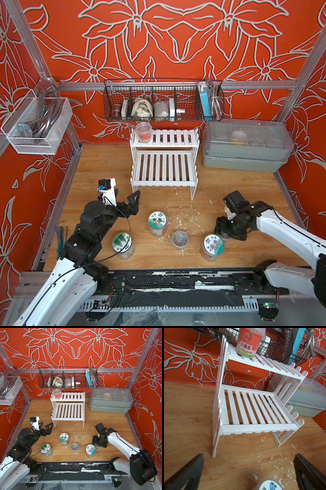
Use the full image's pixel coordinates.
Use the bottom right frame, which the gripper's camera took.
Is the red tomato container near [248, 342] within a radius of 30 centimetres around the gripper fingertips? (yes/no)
yes
